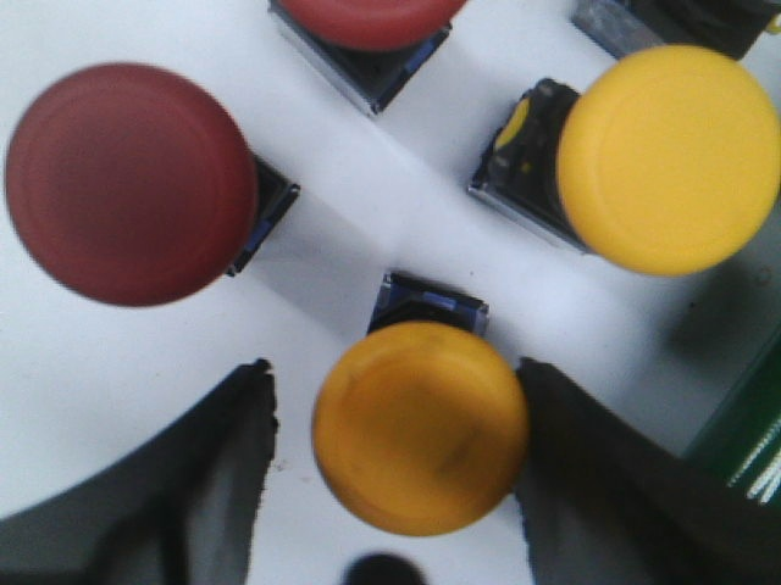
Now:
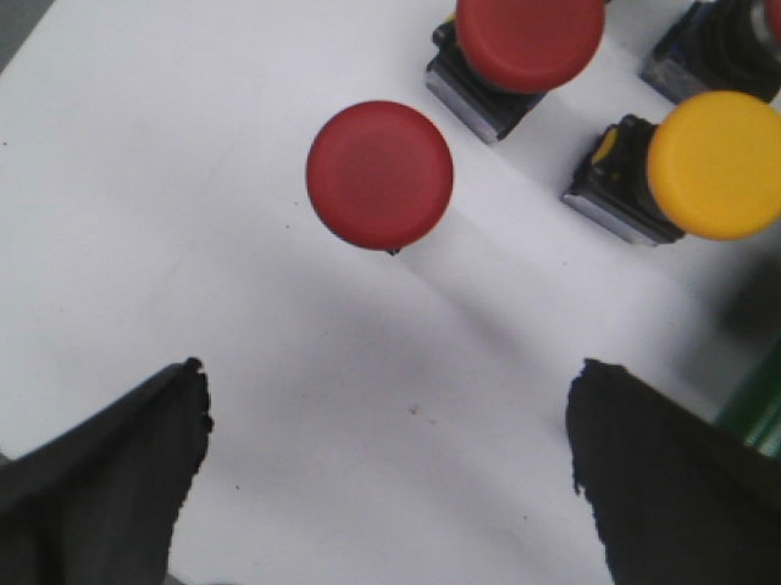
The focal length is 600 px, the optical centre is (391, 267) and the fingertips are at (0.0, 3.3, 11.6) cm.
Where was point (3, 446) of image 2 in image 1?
out of view
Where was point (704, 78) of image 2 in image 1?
[654, 24]
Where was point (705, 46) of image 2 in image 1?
out of view
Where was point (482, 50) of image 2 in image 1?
out of view
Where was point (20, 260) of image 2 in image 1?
out of view
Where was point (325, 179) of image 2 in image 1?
[30, 201]
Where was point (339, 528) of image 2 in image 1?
out of view
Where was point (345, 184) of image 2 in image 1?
[65, 210]
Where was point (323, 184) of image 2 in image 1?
[29, 208]
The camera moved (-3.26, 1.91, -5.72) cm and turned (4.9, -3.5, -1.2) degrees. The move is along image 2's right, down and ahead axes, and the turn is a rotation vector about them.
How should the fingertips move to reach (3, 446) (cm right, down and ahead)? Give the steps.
Same point in image 1: out of view, so can't triangulate
Estimated depth ~ 23.1 cm
Right of the camera ~ -14.8 cm
Down from the camera ~ 6.8 cm
From the fingertips = (right, down, depth) - fingertips = (-14.8, 6.8, 23.1) - (0.0, 3.3, 11.6) = (-14.8, 3.5, 11.5) cm
Would the fingertips close on that exact spot? no
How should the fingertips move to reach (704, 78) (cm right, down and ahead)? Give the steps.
Same point in image 1: (654, 24)
Lens distortion: small
With the camera's turn undone = (654, 24) rotated by (-4.9, 3.5, 1.2) degrees = (695, 82)
Disparity in x = 695 - 704 = -9 px, too small to triangulate
Estimated depth ~ 20.4 cm
Right of the camera = (x - centre x) * depth / focal length = (704 - 391) * 20.4 / 600 = 10.6 cm
Down from the camera = (y - centre y) * depth / focal length = (78 - 267) * 20.4 / 600 = -6.4 cm
From the fingertips = (right, down, depth) - fingertips = (10.6, -6.4, 20.4) - (0.0, 3.3, 11.6) = (10.6, -9.7, 8.8) cm
Would the fingertips close on that exact spot? no
